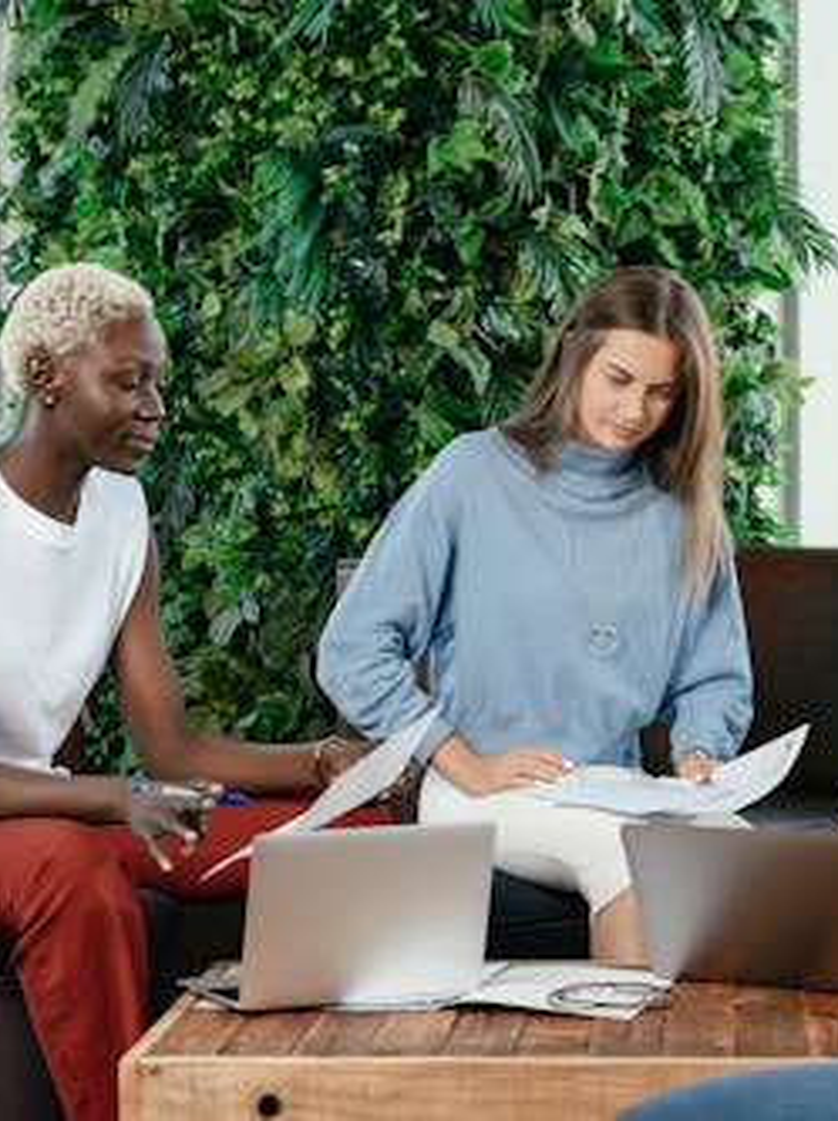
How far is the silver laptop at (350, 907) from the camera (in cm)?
252.9
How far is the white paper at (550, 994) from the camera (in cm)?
264.5
